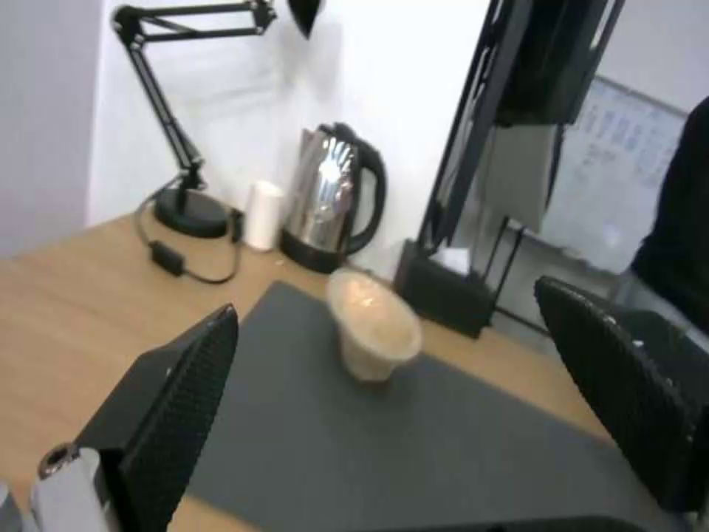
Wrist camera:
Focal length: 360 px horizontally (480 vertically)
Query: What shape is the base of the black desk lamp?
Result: The lamp's base is round, like a thick disc.
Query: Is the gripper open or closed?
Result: It is open.
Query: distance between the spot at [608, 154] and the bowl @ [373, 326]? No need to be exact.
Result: 2.63 meters.
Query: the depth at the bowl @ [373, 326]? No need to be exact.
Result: 0.59 meters.
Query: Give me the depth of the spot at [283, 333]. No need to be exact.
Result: 0.52 meters.
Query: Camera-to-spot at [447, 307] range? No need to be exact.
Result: 0.78 meters.
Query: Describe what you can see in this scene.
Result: A wooden table with a dark grey mat on it stands against a white wall, and a pale cup-like container sits on the mat between two black gripper fingers. Behind it are a shiny electric kettle, a white cylinder and a black desk lamp with a cable. On the right there is a dark stand, a whiteboard in the background and part of a person in dark clothing.
